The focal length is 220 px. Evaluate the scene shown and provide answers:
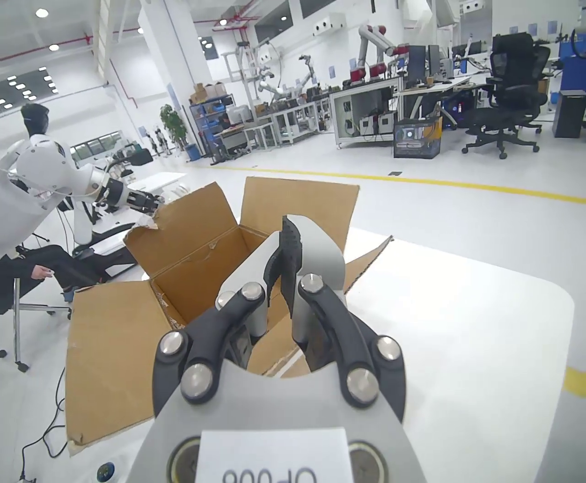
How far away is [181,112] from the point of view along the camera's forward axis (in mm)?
5770

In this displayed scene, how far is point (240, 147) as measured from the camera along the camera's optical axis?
5781 millimetres

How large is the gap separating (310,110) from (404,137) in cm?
352.8

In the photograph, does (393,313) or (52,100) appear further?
(52,100)

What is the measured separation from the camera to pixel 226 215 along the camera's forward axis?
53.3 centimetres

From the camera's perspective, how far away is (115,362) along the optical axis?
0.808ft

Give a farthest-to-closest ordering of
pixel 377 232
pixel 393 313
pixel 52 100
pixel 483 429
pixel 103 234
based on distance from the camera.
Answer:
pixel 52 100, pixel 103 234, pixel 377 232, pixel 393 313, pixel 483 429

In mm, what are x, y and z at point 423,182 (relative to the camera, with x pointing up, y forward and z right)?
(528, 2078, 1370)

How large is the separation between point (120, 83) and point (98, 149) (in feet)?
6.472

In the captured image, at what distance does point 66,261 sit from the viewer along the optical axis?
1607 mm

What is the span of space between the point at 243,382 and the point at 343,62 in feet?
22.708

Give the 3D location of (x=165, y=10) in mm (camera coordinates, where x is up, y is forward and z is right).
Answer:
(5394, 4773, -2768)

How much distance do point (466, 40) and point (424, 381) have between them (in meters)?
7.441

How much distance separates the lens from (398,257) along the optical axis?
53.2 cm

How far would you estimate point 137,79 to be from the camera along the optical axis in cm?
594.1

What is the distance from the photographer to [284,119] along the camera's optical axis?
5.263 m

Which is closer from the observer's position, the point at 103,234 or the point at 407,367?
the point at 407,367
